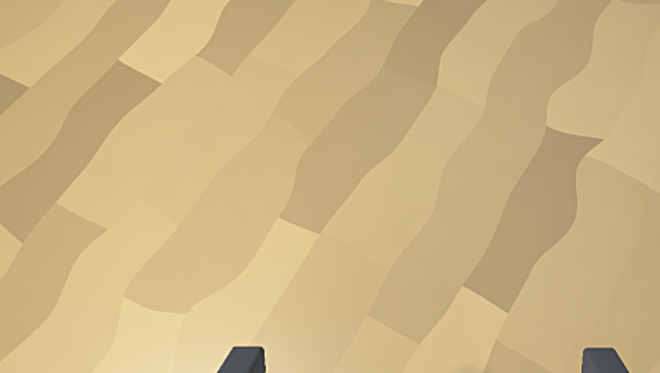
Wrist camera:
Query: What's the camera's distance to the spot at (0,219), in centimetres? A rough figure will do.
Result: Somewhere near 37cm.
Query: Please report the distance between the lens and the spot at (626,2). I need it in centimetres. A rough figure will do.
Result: 38cm or so.
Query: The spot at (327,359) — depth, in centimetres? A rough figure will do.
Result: Maybe 30cm.
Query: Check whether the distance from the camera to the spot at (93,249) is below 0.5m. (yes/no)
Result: yes
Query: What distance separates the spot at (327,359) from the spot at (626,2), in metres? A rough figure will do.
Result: My estimate is 0.32m.
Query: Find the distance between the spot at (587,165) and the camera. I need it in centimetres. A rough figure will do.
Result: Estimated at 33cm.
